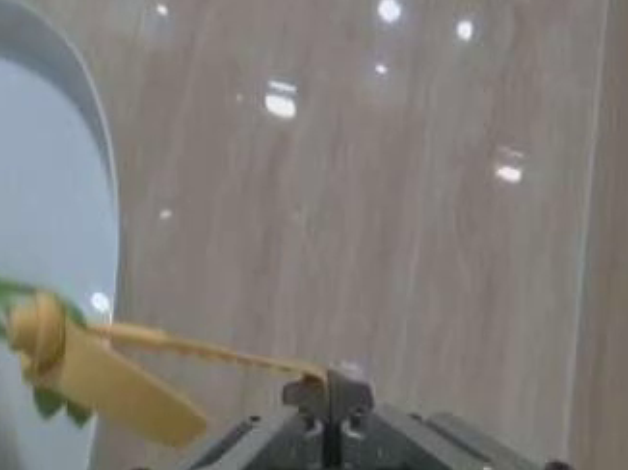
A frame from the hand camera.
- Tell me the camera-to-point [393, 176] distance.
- 64.3 centimeters or so.
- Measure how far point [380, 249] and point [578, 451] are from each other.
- Close to 22.6 centimeters.
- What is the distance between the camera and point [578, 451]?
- Approximately 54.7 centimeters.
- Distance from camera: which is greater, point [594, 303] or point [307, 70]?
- Point [307, 70] sits farther back.
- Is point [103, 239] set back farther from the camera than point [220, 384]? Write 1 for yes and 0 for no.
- 0
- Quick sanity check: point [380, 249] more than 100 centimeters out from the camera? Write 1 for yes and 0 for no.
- 0
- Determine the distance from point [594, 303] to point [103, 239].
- Straight line: 43.4 centimeters.
